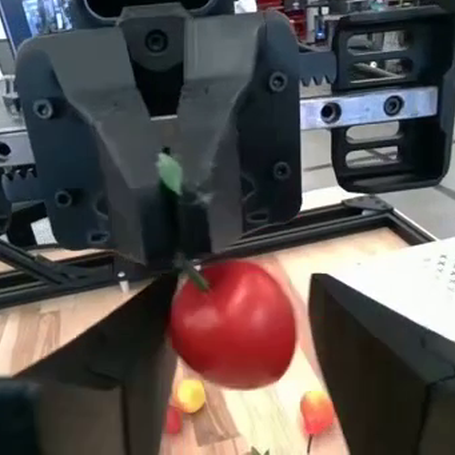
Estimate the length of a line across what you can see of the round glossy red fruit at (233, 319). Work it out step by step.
Physical size ≈ 2.6 cm
Opposite edges: (233, 260), (233, 388)
Size in the image = 388 - 260 = 128 px
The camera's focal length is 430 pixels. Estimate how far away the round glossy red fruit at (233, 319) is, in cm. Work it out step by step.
Depth = focal length × physical size / size in the image = 430 × 2.6 / 128 = 8.7 cm
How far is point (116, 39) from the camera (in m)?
0.112
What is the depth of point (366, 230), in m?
0.676
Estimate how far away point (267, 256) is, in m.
0.644
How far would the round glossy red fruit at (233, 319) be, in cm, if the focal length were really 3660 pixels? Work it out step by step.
Depth = focal length × physical size / size in the image = 3660 × 2.6 / 128 = 74.3 cm
